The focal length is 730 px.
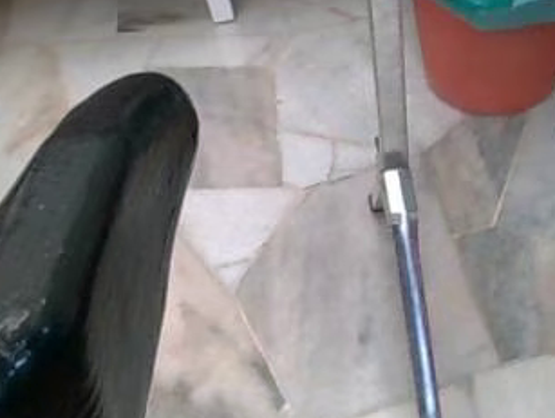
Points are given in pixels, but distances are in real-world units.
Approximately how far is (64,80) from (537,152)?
752mm

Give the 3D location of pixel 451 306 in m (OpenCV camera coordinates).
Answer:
(0.199, 0.109, 0.859)

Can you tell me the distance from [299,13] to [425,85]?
0.897 ft

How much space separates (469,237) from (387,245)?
0.324 feet

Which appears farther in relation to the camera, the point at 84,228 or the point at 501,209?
the point at 501,209

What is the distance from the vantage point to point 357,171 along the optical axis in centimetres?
98.9

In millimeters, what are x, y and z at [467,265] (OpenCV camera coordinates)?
(227, 64, 888)

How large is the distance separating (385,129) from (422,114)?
1.636 ft

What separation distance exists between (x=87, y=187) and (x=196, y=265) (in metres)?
0.888

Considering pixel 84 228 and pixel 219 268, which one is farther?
pixel 219 268

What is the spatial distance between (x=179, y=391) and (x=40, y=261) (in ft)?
2.700

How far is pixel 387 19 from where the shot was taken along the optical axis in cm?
45.5

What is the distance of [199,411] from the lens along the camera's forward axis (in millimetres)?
838

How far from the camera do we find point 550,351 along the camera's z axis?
0.813m

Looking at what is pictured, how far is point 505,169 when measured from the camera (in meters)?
0.956

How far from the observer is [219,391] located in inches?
33.38

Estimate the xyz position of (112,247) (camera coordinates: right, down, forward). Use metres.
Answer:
(-0.015, 0.003, 0.065)

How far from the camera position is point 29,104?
1.181 meters

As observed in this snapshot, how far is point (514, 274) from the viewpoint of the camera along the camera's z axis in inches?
34.31

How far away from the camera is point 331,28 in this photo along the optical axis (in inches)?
45.72
